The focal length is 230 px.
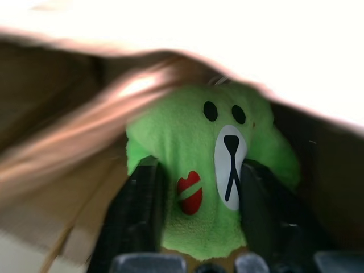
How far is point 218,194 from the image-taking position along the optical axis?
9.0 cm

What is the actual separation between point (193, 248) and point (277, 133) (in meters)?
0.068

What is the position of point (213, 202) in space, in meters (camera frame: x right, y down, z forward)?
(0.014, 0.027, 0.090)

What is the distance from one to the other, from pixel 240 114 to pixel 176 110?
30 mm

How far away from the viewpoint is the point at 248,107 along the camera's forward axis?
10.5cm

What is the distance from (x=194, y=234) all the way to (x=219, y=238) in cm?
1.1

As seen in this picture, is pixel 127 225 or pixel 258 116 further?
pixel 258 116

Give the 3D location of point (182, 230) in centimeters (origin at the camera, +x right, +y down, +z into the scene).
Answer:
(0.1, 3.8, 9.0)

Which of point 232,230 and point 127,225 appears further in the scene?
point 232,230

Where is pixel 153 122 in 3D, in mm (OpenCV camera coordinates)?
(-10, -6, 90)

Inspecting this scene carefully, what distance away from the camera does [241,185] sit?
0.093 meters

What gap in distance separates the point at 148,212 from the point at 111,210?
0.011m

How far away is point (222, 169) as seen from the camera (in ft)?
0.297

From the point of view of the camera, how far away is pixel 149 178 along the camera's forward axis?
7.6 cm

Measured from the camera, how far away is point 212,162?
0.089 m

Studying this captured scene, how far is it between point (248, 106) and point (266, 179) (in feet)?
0.131

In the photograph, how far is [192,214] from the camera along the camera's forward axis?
89 millimetres

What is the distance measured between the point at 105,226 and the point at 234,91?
0.078m

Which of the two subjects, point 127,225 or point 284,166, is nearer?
point 127,225

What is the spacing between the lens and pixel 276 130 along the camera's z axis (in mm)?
116

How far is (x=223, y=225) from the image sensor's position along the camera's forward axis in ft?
0.302
